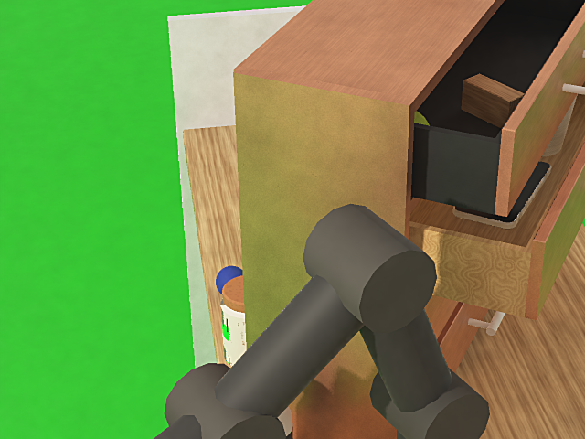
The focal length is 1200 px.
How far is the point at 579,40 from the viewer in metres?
1.27

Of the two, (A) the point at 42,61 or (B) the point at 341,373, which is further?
(A) the point at 42,61

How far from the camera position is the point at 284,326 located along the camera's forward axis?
104.4 cm

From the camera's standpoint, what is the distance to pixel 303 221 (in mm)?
1195

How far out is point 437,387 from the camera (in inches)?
43.93

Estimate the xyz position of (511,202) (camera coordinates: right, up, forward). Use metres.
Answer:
(0.205, 0.016, 1.121)

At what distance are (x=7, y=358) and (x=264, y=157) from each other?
1.57m

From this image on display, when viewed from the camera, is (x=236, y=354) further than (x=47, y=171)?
No

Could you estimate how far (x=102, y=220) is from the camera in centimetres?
305.1

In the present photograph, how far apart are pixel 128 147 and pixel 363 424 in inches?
86.03

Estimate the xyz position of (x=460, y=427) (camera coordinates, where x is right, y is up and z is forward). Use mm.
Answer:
(160, -199, 1141)

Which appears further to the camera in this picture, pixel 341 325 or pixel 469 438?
pixel 469 438

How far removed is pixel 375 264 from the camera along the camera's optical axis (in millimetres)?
981

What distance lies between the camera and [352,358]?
1.26m

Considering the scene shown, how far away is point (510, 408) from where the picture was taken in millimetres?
1405

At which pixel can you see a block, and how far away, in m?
(489, 100), 1.259 m

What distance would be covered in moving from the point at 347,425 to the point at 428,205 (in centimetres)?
26.1

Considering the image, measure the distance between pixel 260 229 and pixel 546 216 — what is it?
0.29 metres
